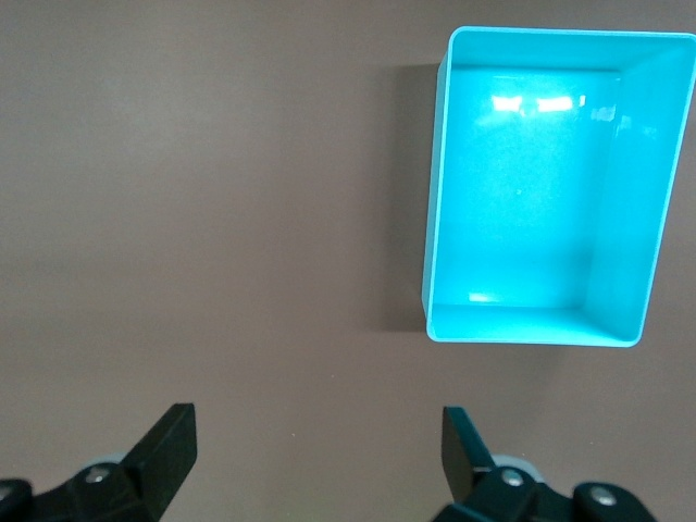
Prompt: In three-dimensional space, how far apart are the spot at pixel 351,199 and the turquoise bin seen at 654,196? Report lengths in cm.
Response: It's about 33.4cm.

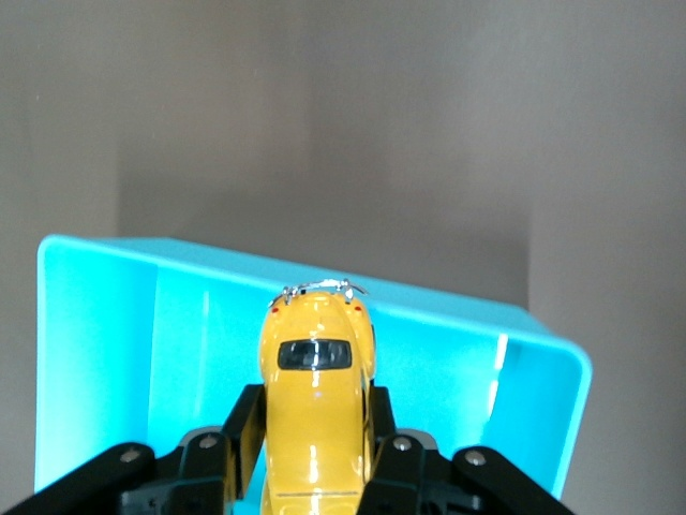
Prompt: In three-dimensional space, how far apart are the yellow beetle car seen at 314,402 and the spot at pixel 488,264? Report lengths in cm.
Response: It's about 18.6cm.

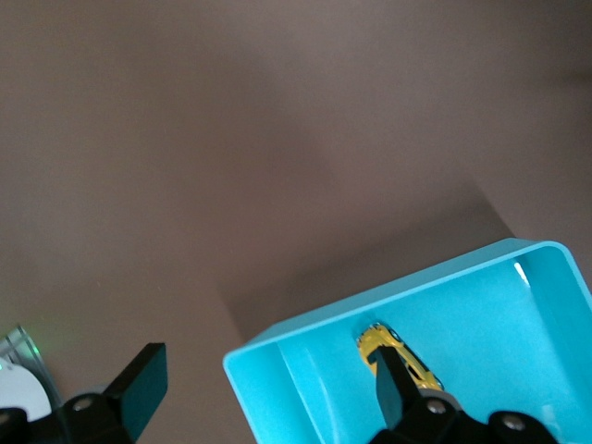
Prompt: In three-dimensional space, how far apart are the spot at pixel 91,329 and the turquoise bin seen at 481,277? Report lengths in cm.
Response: It's about 55.8cm.

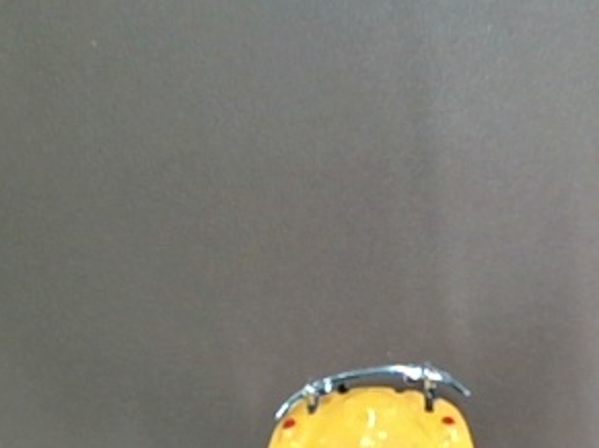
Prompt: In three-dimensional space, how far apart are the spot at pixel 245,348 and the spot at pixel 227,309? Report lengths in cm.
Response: It's about 0.9cm.

